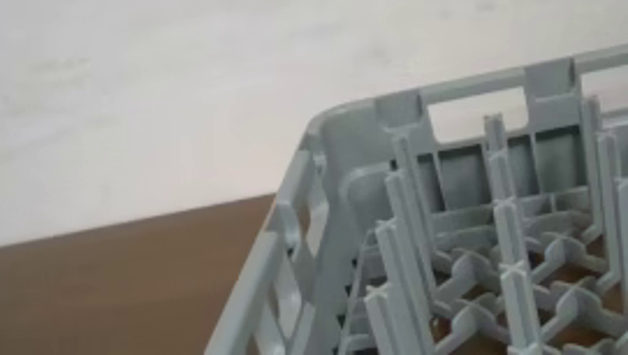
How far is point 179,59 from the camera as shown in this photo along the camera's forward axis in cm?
63.5

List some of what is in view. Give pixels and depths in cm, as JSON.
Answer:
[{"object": "rack", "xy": [283, 300], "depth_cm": 33.5}]

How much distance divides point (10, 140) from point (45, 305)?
0.551 ft

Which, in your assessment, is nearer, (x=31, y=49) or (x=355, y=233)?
(x=355, y=233)

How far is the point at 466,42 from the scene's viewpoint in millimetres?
591

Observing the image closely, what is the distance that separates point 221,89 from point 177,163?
8.0 cm

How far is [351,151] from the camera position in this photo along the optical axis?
495 millimetres

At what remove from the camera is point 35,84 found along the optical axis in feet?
2.182

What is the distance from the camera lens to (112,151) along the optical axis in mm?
678

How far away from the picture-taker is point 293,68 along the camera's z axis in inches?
24.51

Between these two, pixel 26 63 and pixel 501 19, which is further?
pixel 26 63

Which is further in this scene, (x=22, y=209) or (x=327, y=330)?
(x=22, y=209)

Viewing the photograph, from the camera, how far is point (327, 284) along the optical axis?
0.401 metres

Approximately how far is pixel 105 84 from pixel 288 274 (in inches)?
14.39

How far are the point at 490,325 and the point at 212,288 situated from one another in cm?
23.3

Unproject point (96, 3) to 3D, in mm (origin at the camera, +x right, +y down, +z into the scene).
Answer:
(-166, -133, 628)

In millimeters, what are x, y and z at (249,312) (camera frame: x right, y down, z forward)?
(-24, 53, 295)

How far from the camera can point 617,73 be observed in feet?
1.552
